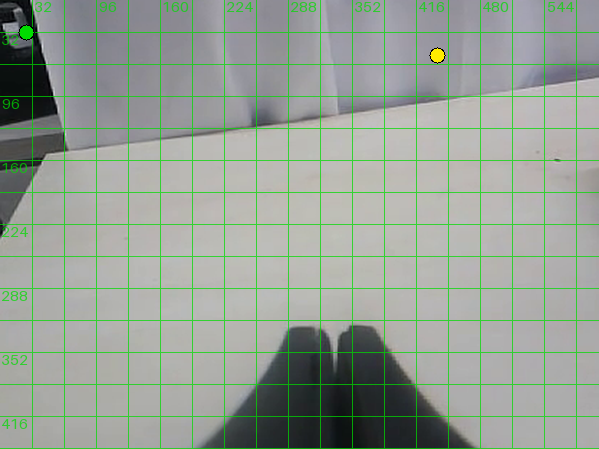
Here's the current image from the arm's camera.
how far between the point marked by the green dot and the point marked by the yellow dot I'd say 47.9 cm.
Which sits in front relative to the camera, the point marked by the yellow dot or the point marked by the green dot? The point marked by the yellow dot, I think.
